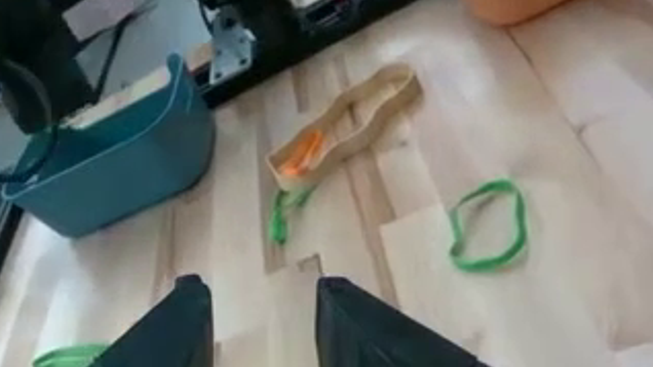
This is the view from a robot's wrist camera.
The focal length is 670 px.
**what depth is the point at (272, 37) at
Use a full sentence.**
From the lens, the point at (272, 37) is about 0.678 m away.

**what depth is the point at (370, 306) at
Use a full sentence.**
From the lens, the point at (370, 306) is about 0.095 m away.

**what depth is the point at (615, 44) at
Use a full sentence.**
From the lens, the point at (615, 44) is about 0.485 m away.

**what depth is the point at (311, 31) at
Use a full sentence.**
From the lens, the point at (311, 31) is about 0.678 m away.

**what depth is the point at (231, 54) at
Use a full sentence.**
From the lens, the point at (231, 54) is about 0.724 m away.

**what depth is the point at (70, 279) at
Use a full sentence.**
From the lens, the point at (70, 279) is about 0.585 m away.

